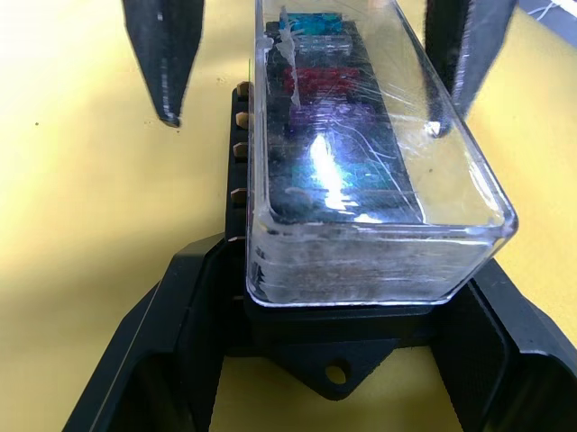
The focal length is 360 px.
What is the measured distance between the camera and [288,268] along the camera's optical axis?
0.199ft

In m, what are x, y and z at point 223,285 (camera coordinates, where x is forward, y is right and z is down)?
(0.077, -0.014, 0.015)

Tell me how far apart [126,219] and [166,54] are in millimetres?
57

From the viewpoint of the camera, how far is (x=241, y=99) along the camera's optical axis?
0.110m

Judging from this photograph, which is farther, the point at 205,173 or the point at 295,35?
the point at 205,173

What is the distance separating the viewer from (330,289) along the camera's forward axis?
65 millimetres

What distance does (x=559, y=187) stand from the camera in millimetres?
115

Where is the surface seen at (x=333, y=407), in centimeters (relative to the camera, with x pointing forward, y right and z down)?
(8.3, 1.1, 4.5)

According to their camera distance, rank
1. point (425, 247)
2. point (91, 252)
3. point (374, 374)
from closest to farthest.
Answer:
point (425, 247)
point (374, 374)
point (91, 252)

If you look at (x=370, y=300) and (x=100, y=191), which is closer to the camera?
(x=370, y=300)

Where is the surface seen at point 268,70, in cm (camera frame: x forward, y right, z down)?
(8.0, -0.4, -3.3)

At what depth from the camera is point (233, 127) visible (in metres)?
0.101

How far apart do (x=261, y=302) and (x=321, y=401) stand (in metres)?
0.032

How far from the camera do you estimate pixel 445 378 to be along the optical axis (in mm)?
81

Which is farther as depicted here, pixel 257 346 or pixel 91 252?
pixel 91 252

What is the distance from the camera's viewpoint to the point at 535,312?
62 mm

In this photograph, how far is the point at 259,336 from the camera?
7.4cm

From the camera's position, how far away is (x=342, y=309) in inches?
2.77

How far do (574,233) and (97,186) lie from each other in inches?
6.13

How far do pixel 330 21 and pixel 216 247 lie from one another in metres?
0.067

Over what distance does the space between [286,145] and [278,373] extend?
0.053 metres

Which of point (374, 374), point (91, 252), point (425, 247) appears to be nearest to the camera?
point (425, 247)

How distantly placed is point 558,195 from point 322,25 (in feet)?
0.300
